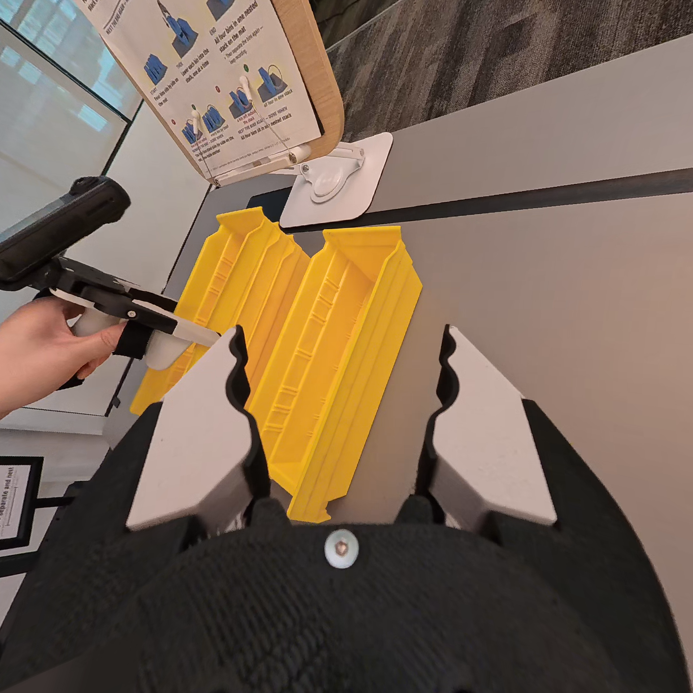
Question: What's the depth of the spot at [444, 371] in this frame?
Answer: 4.0in.

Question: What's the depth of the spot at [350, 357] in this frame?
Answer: 10.4in.

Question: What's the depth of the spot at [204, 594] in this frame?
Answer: 1.8in.

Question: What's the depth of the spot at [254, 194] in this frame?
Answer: 27.9in.

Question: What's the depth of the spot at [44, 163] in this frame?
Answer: 84.2in.

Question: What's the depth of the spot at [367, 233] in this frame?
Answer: 11.9in.

